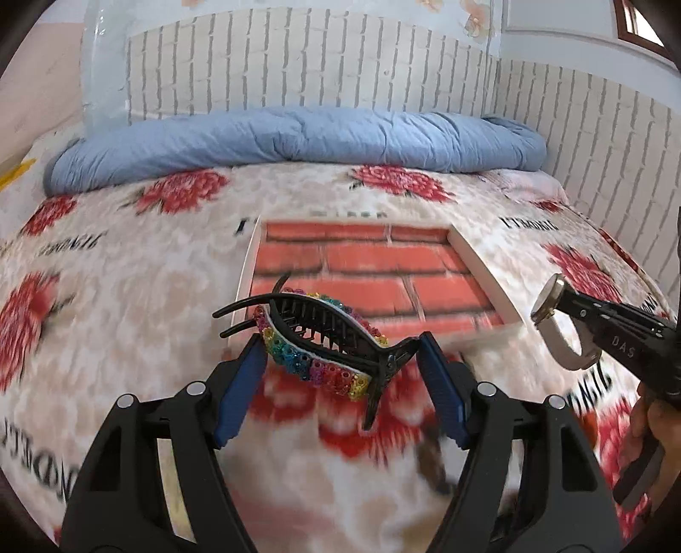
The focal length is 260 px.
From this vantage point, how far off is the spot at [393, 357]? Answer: 9.6 cm
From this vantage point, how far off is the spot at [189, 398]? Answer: 6.1 cm
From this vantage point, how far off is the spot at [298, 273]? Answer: 33.9 cm
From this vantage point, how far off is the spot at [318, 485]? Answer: 15.2 cm
